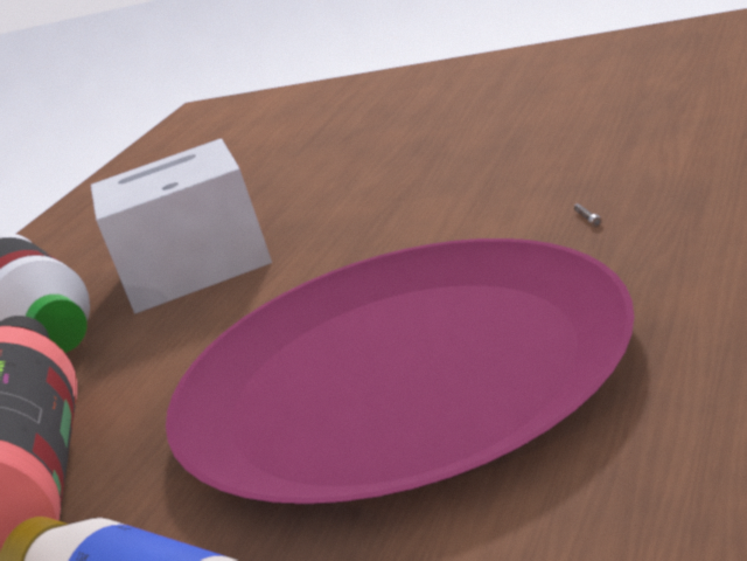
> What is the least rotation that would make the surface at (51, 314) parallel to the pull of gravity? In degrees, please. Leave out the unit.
0
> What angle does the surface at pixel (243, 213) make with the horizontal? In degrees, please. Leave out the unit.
90
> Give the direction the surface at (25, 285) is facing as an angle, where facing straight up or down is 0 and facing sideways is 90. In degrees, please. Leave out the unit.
35
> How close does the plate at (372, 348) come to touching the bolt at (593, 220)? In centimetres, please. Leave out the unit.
5
